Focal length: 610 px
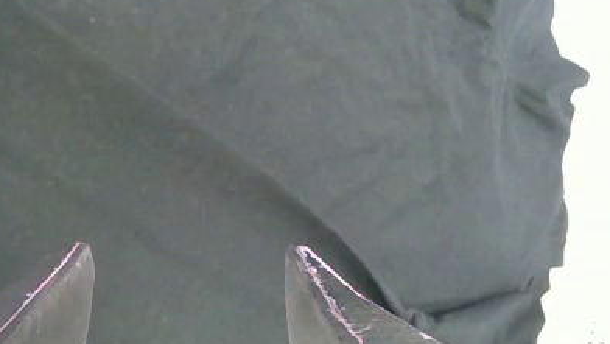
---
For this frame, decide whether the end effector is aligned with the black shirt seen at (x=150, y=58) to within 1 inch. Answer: No.
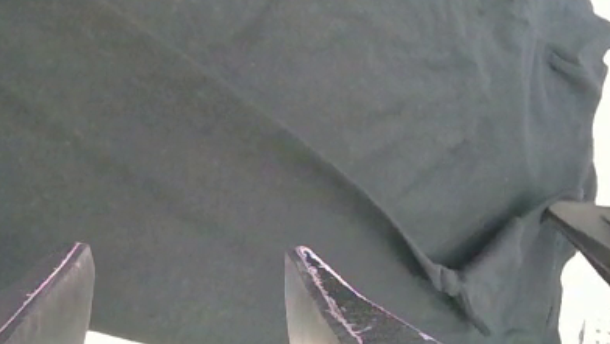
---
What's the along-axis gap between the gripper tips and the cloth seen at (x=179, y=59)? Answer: 5.7 inches.
